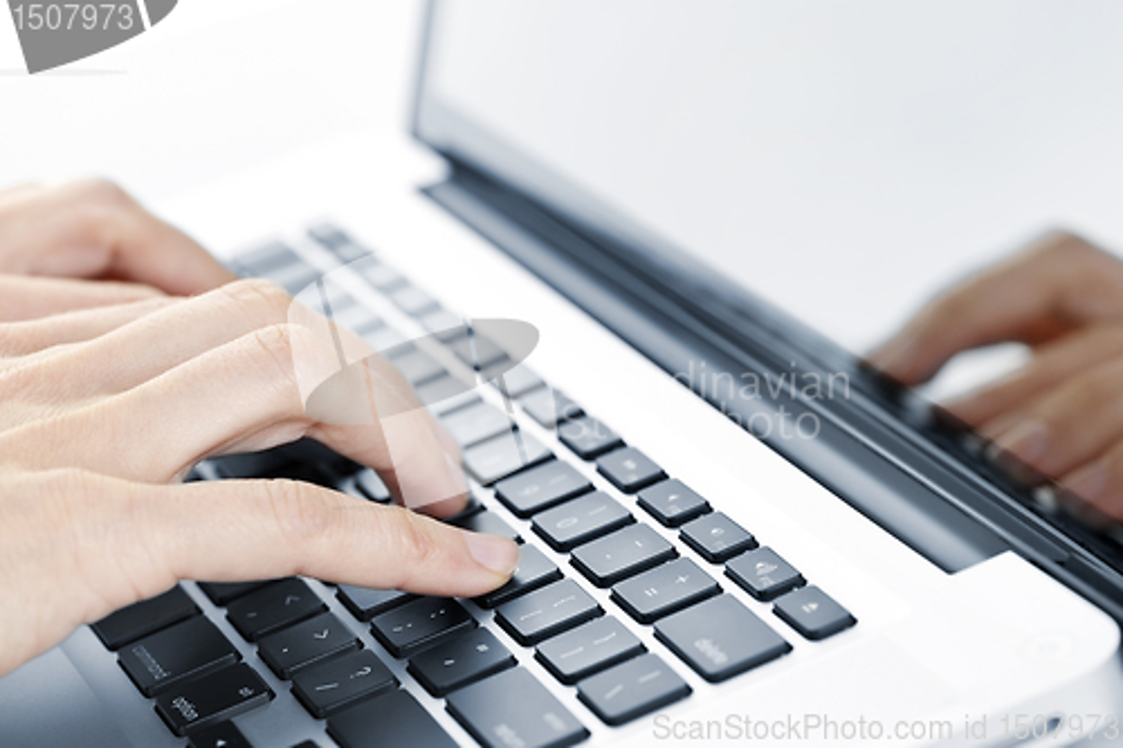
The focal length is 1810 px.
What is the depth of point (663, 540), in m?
0.35
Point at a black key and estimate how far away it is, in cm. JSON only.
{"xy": [719, 639], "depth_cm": 33.1}
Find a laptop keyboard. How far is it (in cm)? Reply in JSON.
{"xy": [497, 616], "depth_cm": 34.5}
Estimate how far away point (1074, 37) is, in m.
0.34
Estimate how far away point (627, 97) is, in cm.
44.7
